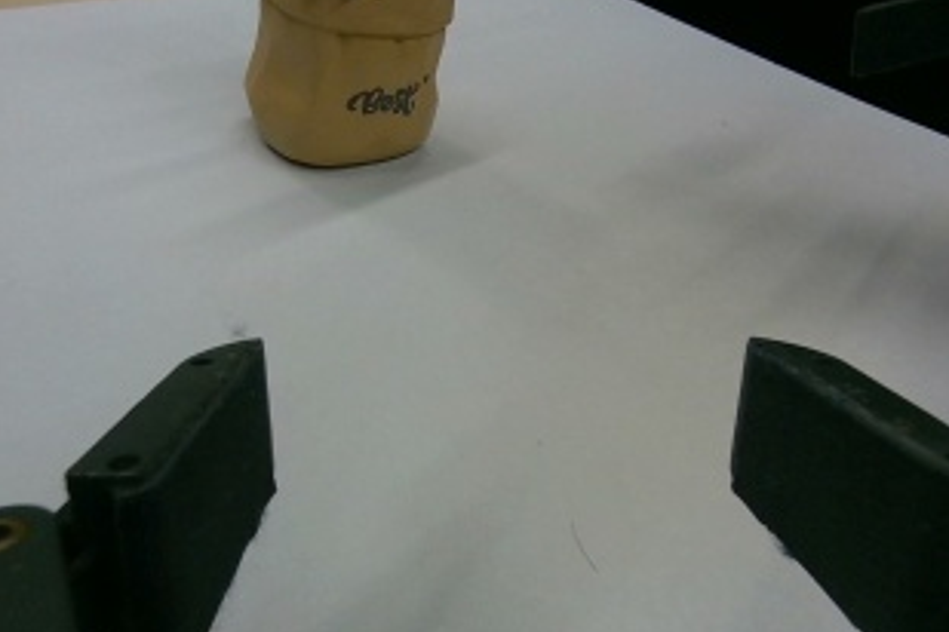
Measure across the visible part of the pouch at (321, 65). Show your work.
True span ≈ 7.8 cm
Opposite edges: (250, 65), (437, 65)
Span in pixels = 437 - 250 = 187 px
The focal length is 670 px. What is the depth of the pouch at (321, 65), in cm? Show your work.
Depth = focal length × true span / span in pixels = 670 × 7.8 / 187 = 27.9 cm
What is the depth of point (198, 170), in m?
0.272
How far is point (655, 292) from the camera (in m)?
0.268
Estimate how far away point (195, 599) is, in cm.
7.0
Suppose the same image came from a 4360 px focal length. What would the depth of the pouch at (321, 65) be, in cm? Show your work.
Depth = focal length × true span / span in pixels = 4360 × 7.8 / 187 = 181.9 cm
